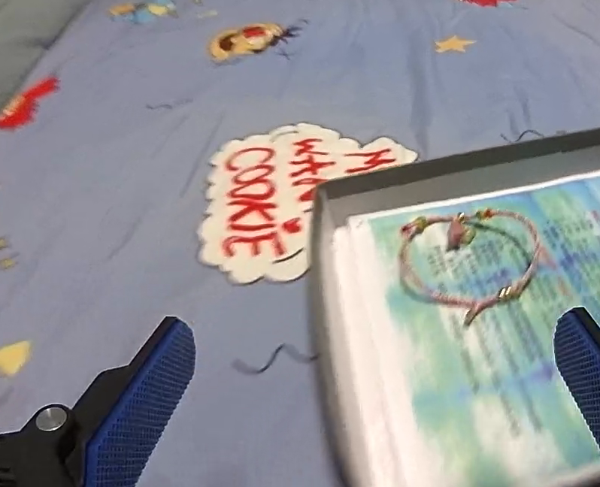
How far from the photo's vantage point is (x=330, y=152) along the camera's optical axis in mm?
333

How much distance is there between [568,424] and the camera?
0.17 metres

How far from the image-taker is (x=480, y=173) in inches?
10.37

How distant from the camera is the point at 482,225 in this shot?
10.19 inches

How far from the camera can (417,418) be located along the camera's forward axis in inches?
7.44

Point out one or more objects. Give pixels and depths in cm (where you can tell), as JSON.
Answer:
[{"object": "shallow grey tray", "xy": [328, 372], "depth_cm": 18.6}, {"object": "pink cord bracelet", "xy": [471, 259]}, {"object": "blue cartoon-print cover", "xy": [377, 56], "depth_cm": 45.0}]

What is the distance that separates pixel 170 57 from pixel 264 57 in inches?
5.27

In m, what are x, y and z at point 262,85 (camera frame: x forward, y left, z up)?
(0.436, 0.040, 0.154)

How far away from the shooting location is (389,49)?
0.46m

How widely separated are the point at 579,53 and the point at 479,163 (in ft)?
0.90

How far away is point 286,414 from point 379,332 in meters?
0.06

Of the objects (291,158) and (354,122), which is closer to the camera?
(291,158)

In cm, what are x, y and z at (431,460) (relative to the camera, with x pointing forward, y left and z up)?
(17.4, -5.1, -9.2)

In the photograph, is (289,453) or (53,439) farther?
(289,453)

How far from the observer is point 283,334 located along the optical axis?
0.773ft

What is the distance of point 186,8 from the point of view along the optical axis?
26.15 inches

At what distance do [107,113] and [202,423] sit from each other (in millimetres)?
355

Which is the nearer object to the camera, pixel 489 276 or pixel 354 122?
pixel 489 276
